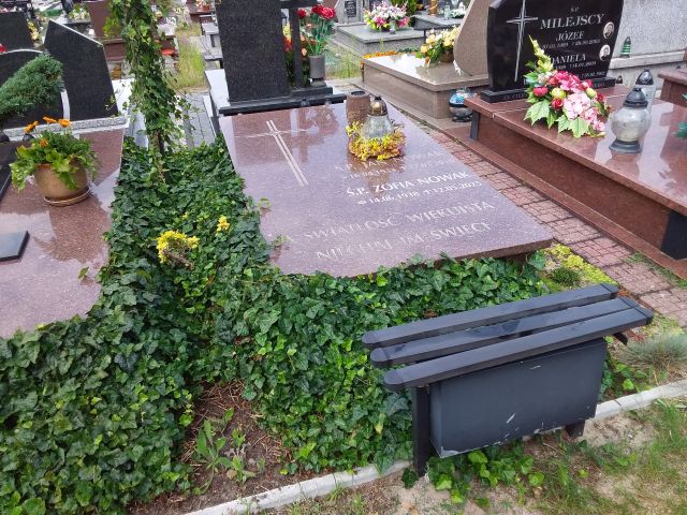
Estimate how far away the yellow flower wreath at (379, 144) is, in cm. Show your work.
Edges: (347, 143), (404, 143)
Real size ≈ 33.4 cm
Size in the image = 404 - 347 = 57 px
Focal length ≈ 560 px
Depth = focal length * real size / size in the image = 560 * 33.4 / 57 = 328.1 cm
